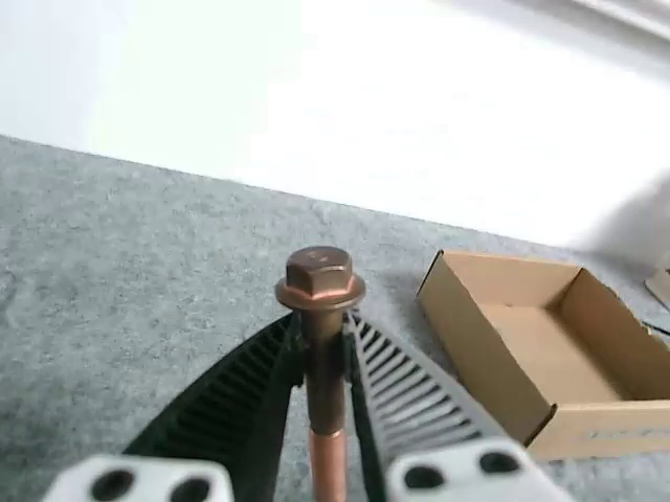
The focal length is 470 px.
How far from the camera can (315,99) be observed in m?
0.44

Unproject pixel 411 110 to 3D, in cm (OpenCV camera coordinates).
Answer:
(7.6, -13.7, 46.2)

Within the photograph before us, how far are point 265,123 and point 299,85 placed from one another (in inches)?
1.91

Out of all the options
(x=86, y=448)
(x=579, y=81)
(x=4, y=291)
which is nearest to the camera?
(x=86, y=448)

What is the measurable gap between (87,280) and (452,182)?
0.37 metres

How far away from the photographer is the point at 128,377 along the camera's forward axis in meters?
0.25

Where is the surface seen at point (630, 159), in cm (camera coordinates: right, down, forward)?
(33.2, -10.2, 53.1)

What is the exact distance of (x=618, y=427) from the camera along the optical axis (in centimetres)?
28.4

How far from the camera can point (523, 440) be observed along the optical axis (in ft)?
0.89

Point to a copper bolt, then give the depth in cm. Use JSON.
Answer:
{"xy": [326, 345], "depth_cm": 11.5}

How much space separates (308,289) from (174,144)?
382 mm

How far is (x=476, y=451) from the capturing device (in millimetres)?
75

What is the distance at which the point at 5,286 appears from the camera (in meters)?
0.28

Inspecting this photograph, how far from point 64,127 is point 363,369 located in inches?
16.67

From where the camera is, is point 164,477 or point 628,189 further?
point 628,189

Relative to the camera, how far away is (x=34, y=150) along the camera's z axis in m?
0.41

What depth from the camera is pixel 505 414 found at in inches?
11.36

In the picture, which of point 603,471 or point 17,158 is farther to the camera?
point 17,158
